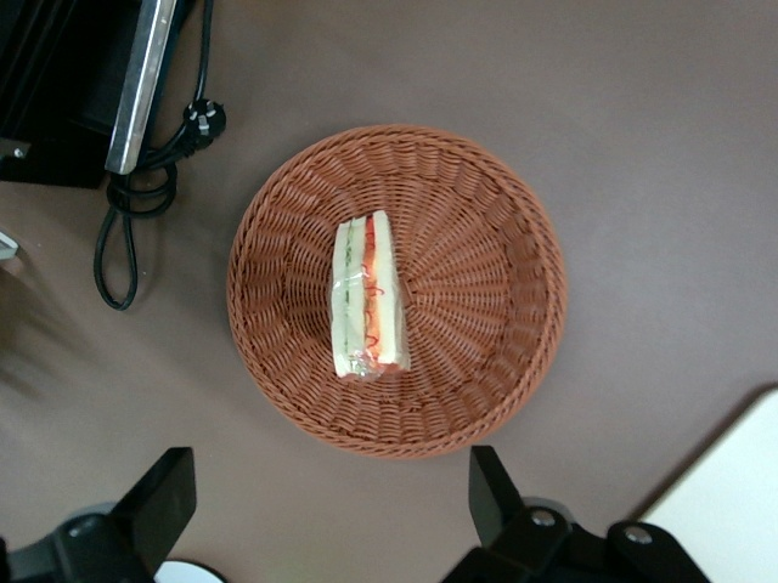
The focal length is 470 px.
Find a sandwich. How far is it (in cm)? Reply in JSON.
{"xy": [368, 296], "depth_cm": 37.1}
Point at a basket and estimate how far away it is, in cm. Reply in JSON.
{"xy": [486, 278], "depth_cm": 43.6}
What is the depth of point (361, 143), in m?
0.397
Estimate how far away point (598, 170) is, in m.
0.426
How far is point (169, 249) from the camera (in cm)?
47.6
